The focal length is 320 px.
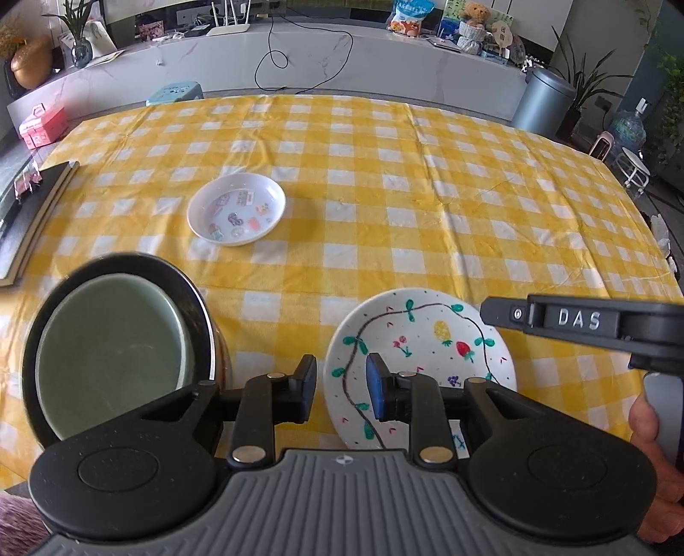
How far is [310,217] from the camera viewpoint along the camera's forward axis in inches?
12.01

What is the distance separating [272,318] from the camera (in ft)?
0.799

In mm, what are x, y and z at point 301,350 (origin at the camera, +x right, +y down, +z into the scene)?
(-31, 48, 232)

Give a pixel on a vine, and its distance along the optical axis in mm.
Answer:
(410,309), 241 mm

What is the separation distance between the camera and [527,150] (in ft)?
1.488

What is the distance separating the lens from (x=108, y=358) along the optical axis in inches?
5.86

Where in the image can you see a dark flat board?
(29,214)

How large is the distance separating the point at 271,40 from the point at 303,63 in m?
0.188

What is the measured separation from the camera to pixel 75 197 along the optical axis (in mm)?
294

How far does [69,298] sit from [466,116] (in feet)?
1.975

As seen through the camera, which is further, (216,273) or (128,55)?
(128,55)

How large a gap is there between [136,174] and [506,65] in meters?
1.730

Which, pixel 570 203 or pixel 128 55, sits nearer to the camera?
pixel 570 203

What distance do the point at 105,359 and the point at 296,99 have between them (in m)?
0.459

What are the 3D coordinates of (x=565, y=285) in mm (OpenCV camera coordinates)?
(251, -1, 298)

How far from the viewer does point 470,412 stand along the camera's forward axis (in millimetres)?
85

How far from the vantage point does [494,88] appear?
1269 millimetres

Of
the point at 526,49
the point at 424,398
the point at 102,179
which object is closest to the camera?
the point at 424,398

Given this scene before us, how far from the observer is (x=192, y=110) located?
0.414 meters
